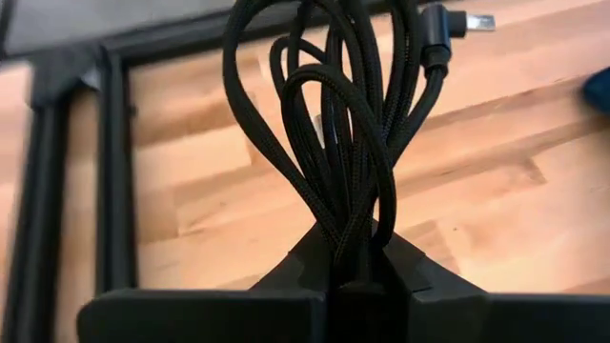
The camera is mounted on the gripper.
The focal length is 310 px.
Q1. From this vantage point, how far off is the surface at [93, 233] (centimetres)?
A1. Close to 24 centimetres.

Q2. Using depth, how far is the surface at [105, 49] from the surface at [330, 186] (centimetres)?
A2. 34 centimetres

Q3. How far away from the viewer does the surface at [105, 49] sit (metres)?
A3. Its depth is about 0.31 metres.

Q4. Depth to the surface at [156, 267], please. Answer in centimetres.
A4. The surface at [156, 267] sits about 24 centimetres away.

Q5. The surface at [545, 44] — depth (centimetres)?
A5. The depth is 34 centimetres.

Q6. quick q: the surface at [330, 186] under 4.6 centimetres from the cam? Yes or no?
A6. No.

